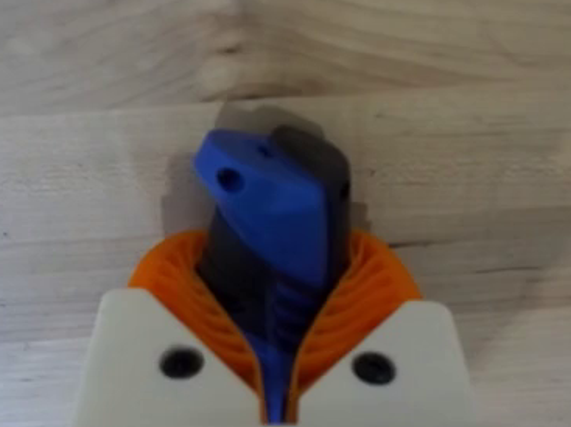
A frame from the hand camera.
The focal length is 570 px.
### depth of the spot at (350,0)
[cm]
Roughly 16.7 cm from the viewpoint.

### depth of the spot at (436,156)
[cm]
Roughly 19.3 cm from the viewpoint.

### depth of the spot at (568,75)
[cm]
Roughly 18.2 cm from the viewpoint.

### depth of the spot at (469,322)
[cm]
Roughly 23.1 cm from the viewpoint.

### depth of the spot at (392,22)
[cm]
Roughly 17.0 cm from the viewpoint.

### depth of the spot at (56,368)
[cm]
Roughly 23.1 cm from the viewpoint.

